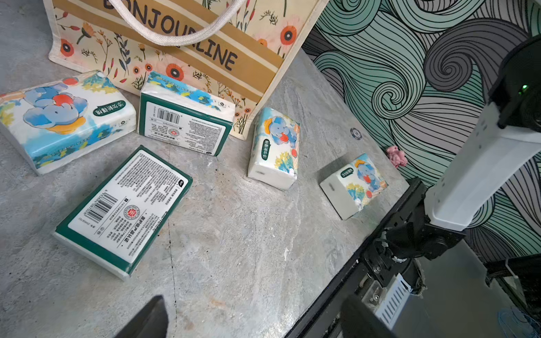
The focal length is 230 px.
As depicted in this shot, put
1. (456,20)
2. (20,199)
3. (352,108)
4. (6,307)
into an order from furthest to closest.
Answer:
1. (352,108)
2. (456,20)
3. (20,199)
4. (6,307)

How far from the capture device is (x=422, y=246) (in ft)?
1.458

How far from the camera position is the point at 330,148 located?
23.97 inches

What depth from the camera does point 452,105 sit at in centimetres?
66.3

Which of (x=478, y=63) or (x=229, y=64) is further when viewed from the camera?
(x=478, y=63)

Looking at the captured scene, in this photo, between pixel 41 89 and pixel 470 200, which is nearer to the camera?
pixel 41 89

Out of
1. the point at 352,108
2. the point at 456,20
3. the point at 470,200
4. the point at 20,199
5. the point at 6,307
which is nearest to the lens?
the point at 6,307

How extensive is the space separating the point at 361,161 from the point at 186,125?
38.8cm

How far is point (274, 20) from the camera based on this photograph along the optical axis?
33.8 centimetres

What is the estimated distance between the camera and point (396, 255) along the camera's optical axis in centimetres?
50.5

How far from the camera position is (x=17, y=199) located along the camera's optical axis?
0.861ft

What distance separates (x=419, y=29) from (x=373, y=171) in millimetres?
405

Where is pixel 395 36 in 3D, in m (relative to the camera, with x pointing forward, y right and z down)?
(0.689, 0.353, -0.353)

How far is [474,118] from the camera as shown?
25.34 inches

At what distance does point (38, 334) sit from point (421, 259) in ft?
2.282

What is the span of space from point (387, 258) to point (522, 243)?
1.424ft

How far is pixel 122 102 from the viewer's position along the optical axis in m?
0.329

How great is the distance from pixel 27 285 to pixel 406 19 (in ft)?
3.003

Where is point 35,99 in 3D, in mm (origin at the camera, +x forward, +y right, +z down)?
(270, -296, -83)

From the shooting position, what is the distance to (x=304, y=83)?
69.9cm

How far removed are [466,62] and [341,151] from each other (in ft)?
1.205

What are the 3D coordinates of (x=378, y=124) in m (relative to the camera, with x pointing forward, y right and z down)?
(0.795, 0.355, -0.137)

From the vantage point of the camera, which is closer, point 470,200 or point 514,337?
point 470,200
